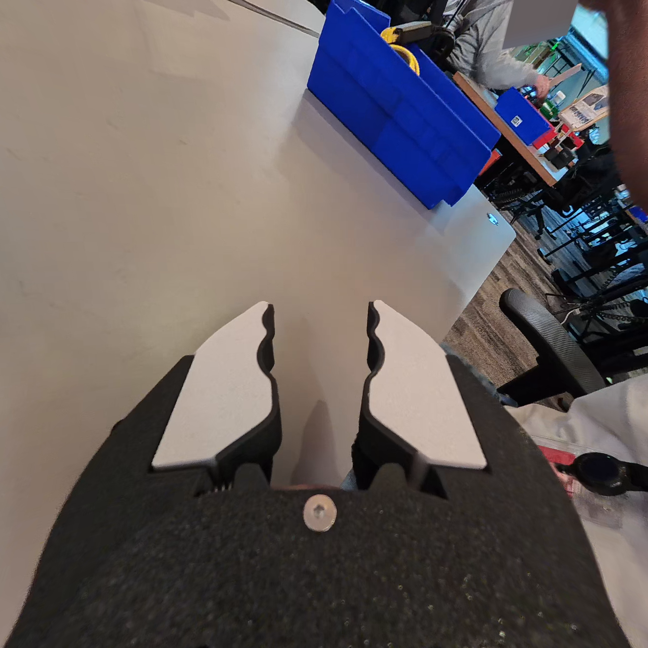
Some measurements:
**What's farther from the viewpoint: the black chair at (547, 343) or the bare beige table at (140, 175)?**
The black chair lies farther out.

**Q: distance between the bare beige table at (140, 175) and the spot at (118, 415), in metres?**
Estimated: 0.164 metres.

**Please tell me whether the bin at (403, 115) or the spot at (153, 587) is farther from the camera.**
The bin at (403, 115) is further away.

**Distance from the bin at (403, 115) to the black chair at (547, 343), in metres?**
My estimate is 0.382 metres.

